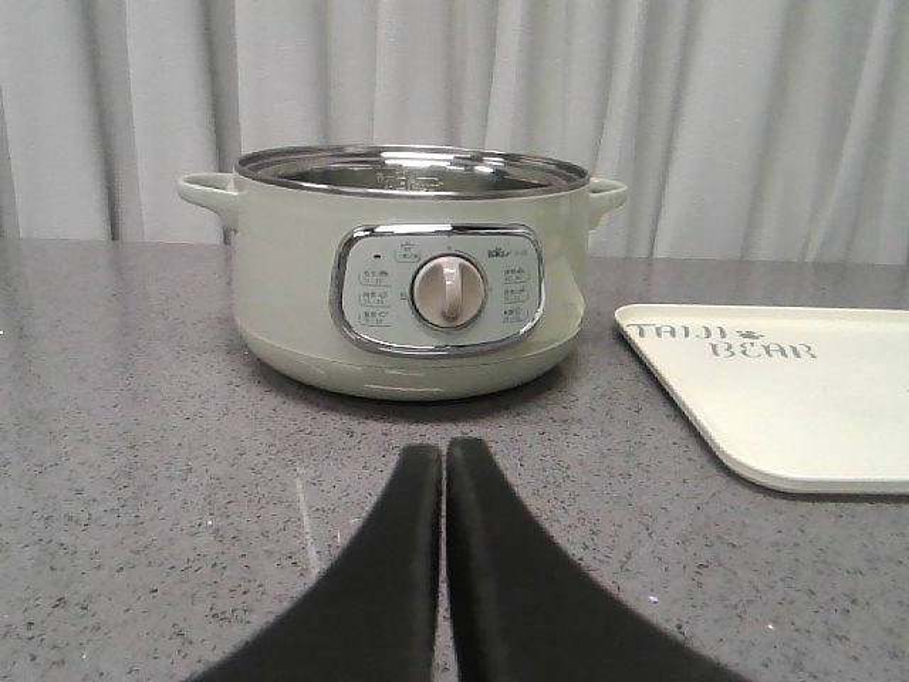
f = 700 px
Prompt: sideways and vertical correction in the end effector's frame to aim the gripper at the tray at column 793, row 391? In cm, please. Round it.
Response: right: 24 cm and down: 15 cm

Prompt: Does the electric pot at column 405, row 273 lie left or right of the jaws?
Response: left

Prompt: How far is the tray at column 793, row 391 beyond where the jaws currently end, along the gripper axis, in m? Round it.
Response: 0.31 m

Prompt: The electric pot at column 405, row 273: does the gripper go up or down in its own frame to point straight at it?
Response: down

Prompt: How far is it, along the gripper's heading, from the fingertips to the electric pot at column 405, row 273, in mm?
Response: 254 mm

